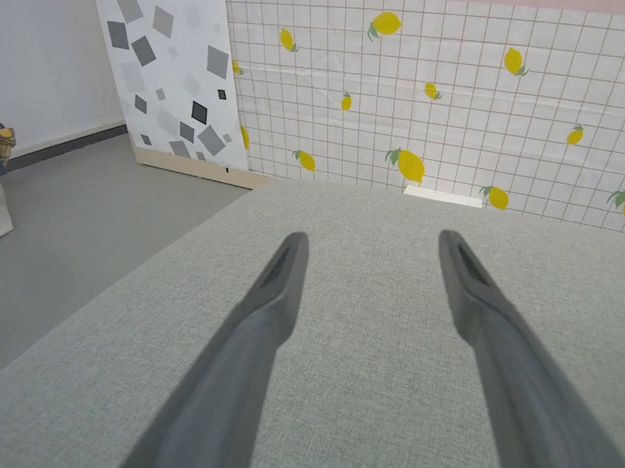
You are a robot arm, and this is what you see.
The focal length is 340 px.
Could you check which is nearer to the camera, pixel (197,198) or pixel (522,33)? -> pixel (522,33)
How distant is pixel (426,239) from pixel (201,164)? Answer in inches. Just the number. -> 45.7
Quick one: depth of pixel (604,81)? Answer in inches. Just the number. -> 25.2
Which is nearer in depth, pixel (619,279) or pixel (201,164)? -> pixel (619,279)
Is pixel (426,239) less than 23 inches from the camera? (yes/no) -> yes
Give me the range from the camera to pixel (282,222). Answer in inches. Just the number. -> 16.4
